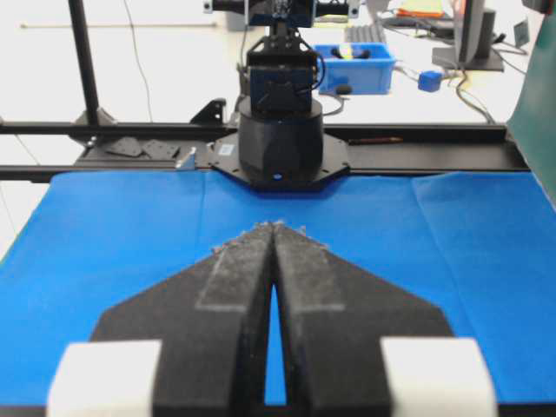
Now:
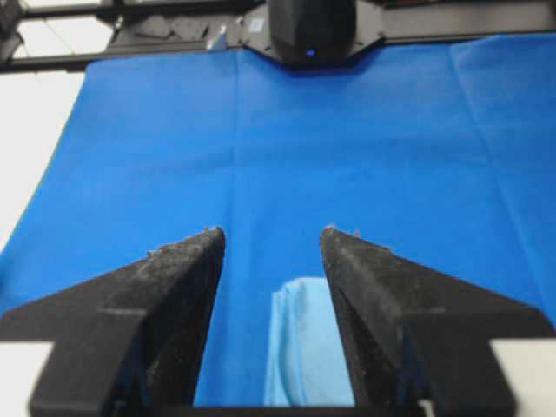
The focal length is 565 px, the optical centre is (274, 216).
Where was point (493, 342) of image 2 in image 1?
on the gripper
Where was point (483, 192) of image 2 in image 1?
hidden
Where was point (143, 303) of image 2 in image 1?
on the gripper
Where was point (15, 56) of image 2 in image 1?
out of view
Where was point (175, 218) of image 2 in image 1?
hidden
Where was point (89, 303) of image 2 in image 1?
on the gripper
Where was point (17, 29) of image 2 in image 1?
out of view
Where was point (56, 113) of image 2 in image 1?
[13, 218]
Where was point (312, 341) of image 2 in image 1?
out of view
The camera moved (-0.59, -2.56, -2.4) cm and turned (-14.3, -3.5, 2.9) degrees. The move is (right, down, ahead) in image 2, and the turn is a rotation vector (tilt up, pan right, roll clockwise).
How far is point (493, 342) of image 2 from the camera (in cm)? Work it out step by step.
In image 1: it moves with the camera, so can't triangulate
Depth ≈ 7.8 cm
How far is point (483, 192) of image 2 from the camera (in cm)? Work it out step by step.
In image 1: hidden, so can't triangulate
Depth ≈ 58.1 cm
